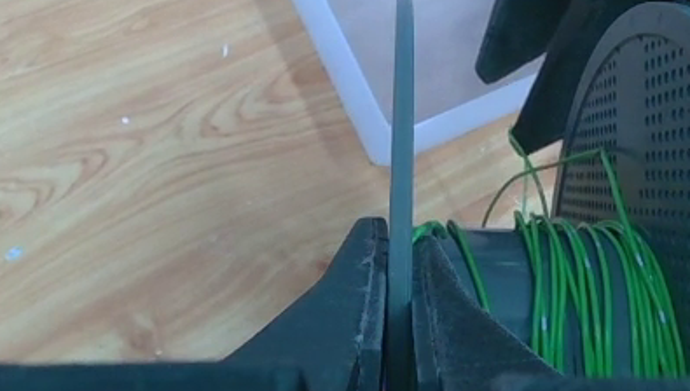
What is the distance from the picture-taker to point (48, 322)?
37.0cm

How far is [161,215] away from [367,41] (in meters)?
0.15

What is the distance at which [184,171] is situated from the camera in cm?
39.4

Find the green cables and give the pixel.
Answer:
(584, 290)

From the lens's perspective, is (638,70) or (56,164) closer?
(638,70)

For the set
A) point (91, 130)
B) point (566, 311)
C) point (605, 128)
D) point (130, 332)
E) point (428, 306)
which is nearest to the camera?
point (428, 306)

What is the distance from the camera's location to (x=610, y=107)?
200 mm

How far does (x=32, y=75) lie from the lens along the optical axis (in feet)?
1.31

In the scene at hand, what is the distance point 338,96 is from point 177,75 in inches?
3.40

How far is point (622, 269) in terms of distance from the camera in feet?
0.56

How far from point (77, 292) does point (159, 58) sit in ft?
0.42

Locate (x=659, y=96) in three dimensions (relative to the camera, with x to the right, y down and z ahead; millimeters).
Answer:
(74, -23, 172)

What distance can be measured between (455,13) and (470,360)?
0.37 m

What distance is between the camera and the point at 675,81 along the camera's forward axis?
16.3 cm

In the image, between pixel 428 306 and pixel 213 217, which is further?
pixel 213 217

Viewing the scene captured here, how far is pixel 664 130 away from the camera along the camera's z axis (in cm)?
16.8

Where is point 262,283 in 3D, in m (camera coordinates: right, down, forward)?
(-0.040, 0.043, 0.383)

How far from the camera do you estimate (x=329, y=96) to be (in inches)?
16.24
